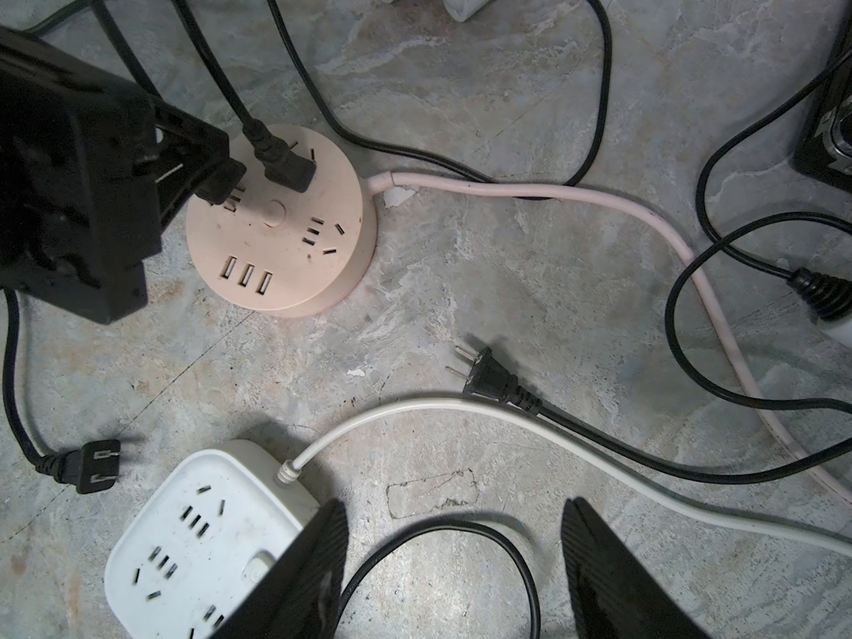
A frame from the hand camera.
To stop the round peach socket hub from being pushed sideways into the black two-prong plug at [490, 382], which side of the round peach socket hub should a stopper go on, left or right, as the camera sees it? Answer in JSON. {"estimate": "right"}
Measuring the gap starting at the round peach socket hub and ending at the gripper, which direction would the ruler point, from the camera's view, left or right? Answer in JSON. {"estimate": "right"}
